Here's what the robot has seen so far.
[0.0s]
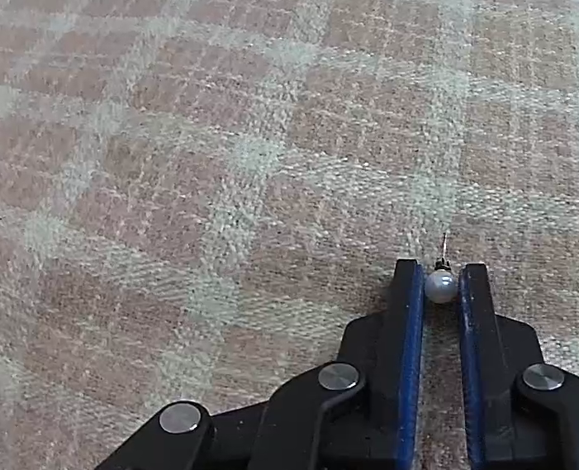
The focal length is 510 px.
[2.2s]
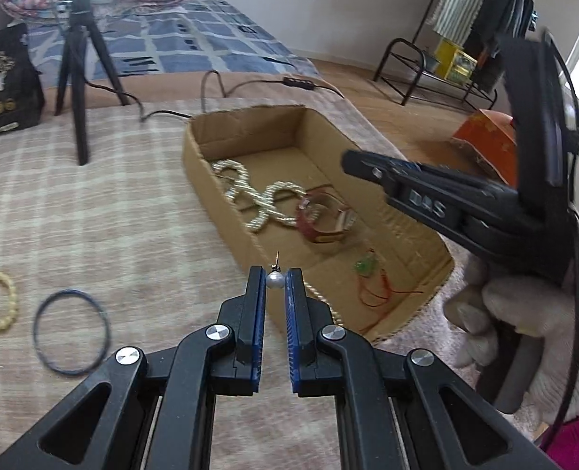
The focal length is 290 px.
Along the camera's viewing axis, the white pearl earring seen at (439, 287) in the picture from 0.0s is 11.5 cm out.
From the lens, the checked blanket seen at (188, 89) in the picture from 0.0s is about 15.0 cm away.
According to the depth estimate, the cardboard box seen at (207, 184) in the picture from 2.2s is 23.7 cm from the camera.
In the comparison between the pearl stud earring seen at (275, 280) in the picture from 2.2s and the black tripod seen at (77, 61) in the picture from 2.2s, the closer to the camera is the pearl stud earring.
